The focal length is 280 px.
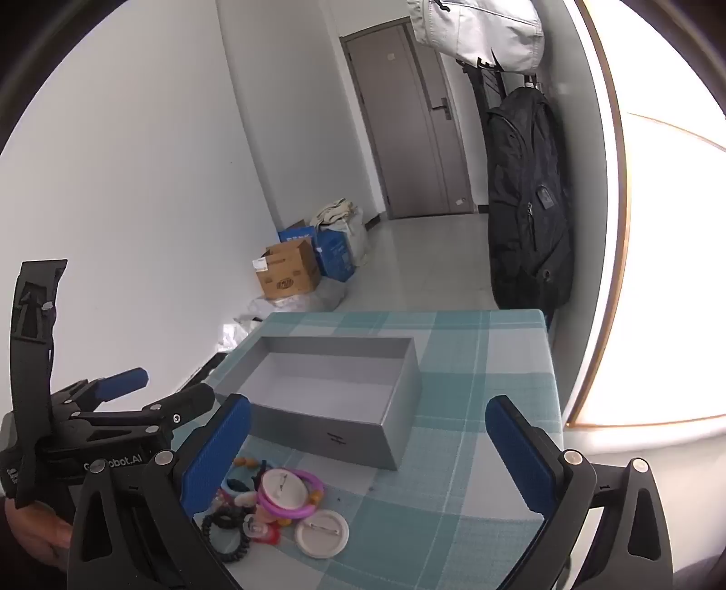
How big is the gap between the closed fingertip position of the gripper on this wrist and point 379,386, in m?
0.161

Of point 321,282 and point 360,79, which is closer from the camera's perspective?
point 321,282

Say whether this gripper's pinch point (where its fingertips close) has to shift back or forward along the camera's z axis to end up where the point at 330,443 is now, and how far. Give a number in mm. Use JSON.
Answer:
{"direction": "forward", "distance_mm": 77}

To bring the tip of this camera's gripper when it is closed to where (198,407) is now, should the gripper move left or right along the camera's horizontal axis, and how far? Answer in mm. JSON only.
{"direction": "left", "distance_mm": 102}

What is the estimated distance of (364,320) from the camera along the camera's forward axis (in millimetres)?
411

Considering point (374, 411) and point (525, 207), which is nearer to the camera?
point (374, 411)

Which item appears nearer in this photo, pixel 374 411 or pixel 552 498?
pixel 552 498

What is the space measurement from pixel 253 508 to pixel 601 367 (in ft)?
1.671

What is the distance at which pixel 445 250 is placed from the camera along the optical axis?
1697 millimetres

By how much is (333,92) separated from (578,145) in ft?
7.583

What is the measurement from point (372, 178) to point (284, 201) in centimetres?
122.6

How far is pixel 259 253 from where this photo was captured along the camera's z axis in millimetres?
1334

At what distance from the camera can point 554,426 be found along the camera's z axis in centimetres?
18.4

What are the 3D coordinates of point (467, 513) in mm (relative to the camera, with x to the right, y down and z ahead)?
(68, 139, 152)

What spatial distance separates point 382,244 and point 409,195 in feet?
2.501

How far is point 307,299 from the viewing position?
1.243 meters

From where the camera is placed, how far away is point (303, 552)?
0.482 ft

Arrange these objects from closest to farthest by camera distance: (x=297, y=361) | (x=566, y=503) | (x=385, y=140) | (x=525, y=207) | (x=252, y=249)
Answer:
1. (x=566, y=503)
2. (x=297, y=361)
3. (x=525, y=207)
4. (x=252, y=249)
5. (x=385, y=140)

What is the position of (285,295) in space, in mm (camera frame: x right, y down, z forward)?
(-398, -96, 1294)

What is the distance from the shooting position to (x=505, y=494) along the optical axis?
6.05 inches

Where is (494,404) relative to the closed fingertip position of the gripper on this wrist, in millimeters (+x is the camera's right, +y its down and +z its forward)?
(45, -4, -37)

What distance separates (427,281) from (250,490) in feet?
4.234

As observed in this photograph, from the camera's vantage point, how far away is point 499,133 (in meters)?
0.351

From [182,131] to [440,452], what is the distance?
139.7 cm

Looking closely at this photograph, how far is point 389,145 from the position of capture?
2.221 meters

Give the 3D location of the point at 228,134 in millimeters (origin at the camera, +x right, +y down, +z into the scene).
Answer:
(-694, -889, 1036)

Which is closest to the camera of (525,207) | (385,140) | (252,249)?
(525,207)
